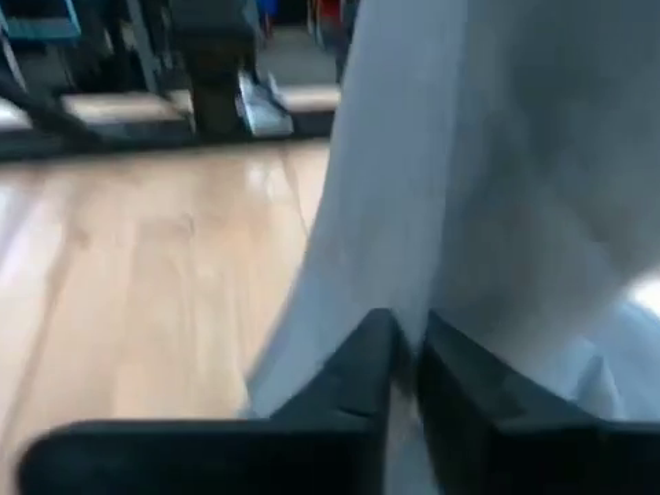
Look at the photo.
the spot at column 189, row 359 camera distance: 29.0 cm.
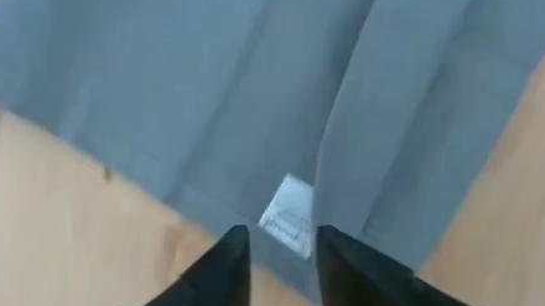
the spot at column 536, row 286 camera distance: 16.4 cm.
